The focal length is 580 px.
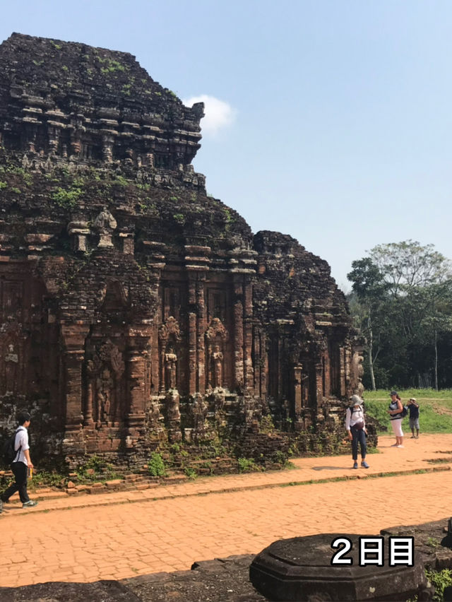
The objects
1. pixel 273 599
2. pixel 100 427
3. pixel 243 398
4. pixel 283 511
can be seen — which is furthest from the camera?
pixel 243 398

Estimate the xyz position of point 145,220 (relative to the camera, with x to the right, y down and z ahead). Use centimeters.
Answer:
(-203, -205, 1468)

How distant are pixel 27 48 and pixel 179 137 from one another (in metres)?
5.05

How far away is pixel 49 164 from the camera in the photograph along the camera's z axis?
15.2m

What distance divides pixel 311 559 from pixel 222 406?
1001 centimetres

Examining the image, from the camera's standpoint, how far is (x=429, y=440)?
2131 centimetres

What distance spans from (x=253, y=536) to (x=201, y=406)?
5.73 metres

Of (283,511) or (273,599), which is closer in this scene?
(273,599)

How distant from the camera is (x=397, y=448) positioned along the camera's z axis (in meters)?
18.6

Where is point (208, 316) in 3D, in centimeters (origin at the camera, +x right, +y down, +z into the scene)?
(-46, 40, 1534)

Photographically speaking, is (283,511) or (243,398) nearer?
(283,511)

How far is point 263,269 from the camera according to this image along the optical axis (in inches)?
704

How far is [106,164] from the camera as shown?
53.4 feet

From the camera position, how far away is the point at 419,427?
2327 cm

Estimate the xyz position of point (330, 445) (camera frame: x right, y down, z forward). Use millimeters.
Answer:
(3081, 4242, 17031)

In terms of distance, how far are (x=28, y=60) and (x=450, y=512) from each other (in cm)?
1584

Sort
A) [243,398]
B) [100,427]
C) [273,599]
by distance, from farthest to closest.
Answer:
[243,398] → [100,427] → [273,599]

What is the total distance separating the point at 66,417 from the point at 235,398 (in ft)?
15.3

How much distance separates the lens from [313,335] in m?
17.2

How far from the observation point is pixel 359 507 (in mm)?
10938

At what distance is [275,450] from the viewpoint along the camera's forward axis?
14484 millimetres

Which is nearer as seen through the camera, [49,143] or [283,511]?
[283,511]

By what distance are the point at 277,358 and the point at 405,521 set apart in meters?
7.60
